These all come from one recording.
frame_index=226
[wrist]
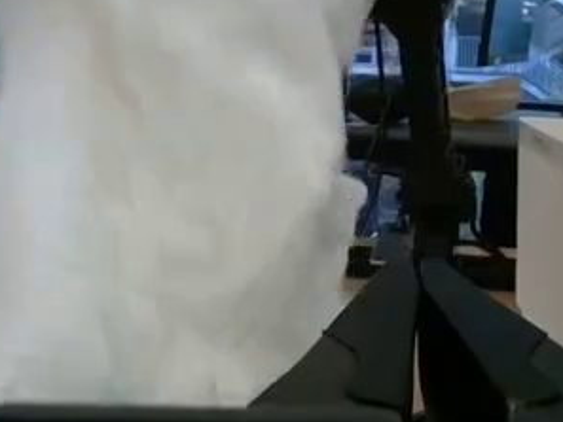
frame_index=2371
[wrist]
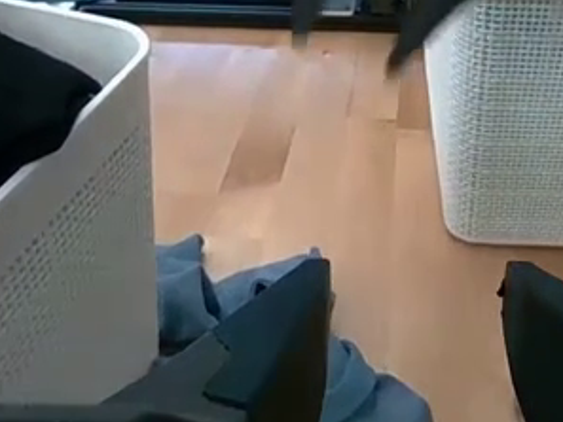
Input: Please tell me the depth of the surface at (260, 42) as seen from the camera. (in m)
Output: 0.710
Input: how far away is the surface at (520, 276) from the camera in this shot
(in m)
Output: 0.094
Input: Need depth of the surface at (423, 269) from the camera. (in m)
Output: 0.426
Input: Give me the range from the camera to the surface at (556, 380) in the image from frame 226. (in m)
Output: 0.061
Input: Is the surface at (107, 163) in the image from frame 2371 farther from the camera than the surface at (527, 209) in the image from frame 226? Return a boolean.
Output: False
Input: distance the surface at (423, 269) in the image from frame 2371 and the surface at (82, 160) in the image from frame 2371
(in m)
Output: 0.285
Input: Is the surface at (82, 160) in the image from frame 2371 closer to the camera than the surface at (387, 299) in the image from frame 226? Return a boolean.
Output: False
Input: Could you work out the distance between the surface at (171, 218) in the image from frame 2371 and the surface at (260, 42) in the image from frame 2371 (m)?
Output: 0.307
